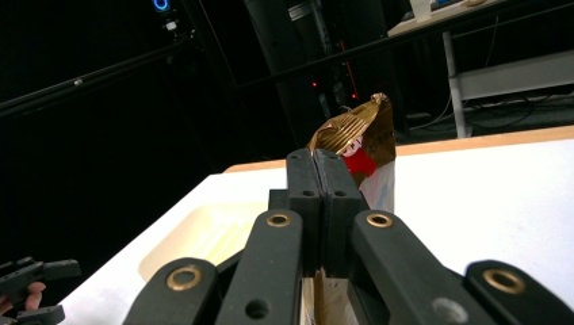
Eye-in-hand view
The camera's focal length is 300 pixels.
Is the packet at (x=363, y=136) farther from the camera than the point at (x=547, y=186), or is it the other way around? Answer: The point at (x=547, y=186), it's more distant.
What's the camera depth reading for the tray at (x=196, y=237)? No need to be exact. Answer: It's about 414 millimetres away.
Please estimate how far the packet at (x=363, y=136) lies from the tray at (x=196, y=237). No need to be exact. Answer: ~339 millimetres
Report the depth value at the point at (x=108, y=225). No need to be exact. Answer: I'd say 1187 millimetres.
